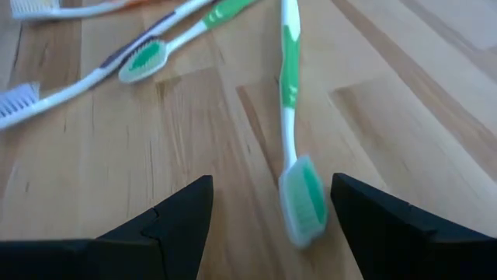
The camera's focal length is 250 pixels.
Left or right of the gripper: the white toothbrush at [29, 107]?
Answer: left
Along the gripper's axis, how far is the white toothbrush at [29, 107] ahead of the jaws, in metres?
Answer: 0.026 metres
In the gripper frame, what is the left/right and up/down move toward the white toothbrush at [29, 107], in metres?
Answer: left: 0.123 metres; up: 0.027 metres
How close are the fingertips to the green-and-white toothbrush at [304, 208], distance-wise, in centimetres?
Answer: 1.9 centimetres
